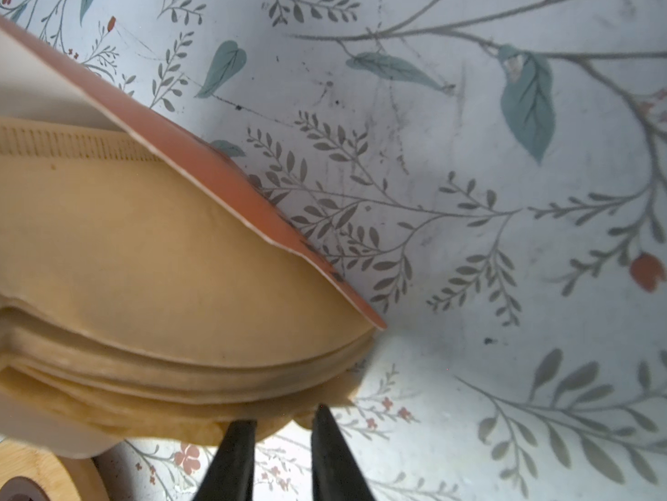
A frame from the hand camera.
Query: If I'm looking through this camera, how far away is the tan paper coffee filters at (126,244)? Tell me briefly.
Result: Close to 2.9 inches.
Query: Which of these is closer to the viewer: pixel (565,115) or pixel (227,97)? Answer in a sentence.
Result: Pretty sure it's pixel (565,115).
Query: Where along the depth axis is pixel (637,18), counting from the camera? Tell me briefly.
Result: Depth: 4.4 inches.
